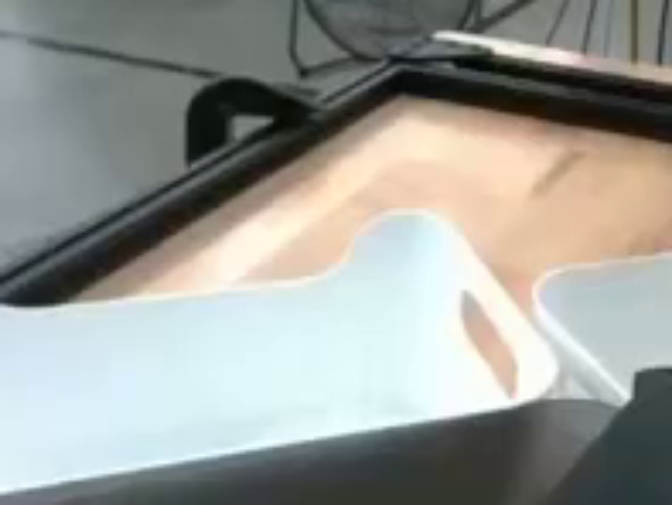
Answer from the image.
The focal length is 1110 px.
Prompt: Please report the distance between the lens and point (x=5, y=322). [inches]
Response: approx. 16.5 inches

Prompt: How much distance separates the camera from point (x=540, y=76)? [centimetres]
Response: approx. 83.7 centimetres

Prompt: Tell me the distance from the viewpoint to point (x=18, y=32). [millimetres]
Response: approx. 3344 millimetres

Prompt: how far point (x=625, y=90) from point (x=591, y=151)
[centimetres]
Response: approx. 10.5 centimetres

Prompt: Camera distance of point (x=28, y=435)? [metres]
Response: approx. 0.422 metres

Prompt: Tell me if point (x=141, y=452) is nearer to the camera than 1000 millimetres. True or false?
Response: true

